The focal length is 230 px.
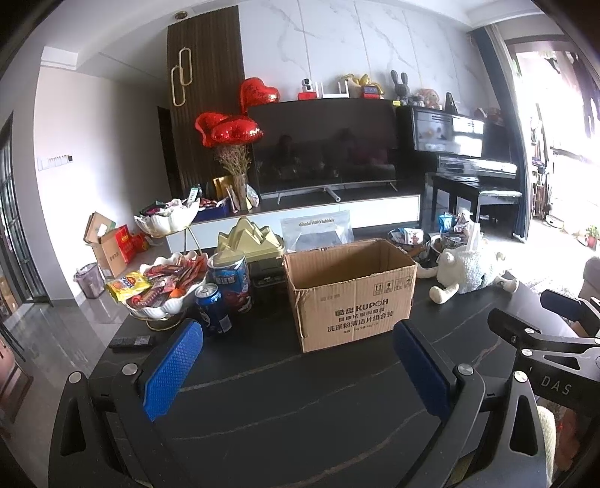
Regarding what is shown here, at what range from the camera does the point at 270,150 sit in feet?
5.281

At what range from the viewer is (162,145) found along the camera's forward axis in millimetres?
3093

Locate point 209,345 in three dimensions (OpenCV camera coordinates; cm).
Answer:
(-19.6, 20.2, 46.0)

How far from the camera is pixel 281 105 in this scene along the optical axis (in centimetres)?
144.7

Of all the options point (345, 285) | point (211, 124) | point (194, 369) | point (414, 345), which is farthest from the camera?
point (211, 124)

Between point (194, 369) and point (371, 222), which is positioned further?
point (371, 222)

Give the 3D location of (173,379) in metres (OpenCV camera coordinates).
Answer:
(-0.054, 0.054, 0.079)

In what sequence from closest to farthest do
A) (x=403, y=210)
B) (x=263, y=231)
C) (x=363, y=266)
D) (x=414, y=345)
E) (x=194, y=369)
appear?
(x=414, y=345), (x=194, y=369), (x=363, y=266), (x=263, y=231), (x=403, y=210)

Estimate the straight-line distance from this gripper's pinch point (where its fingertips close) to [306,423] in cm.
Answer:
27.6

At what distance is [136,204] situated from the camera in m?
2.482

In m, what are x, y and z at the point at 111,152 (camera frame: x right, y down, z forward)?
(-2.206, -1.218, 1.866)

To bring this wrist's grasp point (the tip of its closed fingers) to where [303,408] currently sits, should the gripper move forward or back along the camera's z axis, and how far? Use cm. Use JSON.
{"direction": "forward", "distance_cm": 18.5}

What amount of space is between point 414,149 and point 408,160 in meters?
0.126

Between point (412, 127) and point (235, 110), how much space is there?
55.07 inches

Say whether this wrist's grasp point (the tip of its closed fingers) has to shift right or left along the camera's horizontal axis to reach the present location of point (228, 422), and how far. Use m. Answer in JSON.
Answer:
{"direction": "left", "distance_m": 0.112}

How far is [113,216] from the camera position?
6.554 feet

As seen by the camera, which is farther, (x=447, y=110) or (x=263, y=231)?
(x=447, y=110)

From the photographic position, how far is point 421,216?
1609 mm

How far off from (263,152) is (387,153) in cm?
100.7

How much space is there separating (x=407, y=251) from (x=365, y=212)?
99.7cm

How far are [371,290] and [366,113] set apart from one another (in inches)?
66.31

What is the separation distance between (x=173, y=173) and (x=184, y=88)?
2.363 m

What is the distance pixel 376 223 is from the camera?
1.624 metres

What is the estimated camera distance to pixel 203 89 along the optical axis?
4.550ft

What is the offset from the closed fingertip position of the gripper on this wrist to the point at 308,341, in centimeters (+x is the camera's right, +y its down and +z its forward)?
(2.1, 12.6, 27.6)

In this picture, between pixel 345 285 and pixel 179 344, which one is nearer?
pixel 179 344

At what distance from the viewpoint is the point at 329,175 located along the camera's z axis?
68.31 inches
